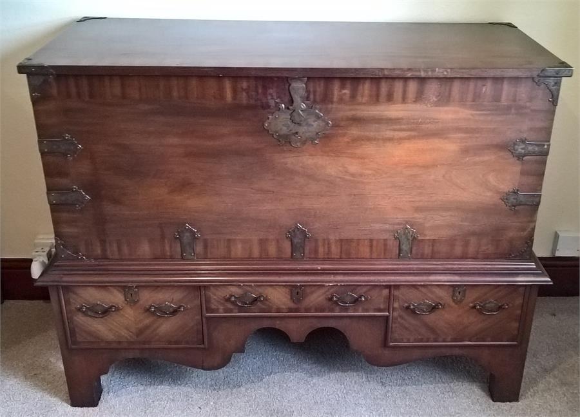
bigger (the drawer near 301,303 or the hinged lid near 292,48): the hinged lid
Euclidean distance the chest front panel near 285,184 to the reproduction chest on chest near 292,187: 0.02 m
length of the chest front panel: 1.14 m
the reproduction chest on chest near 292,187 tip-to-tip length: 1.15 m
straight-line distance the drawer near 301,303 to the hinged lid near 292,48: 0.62 m
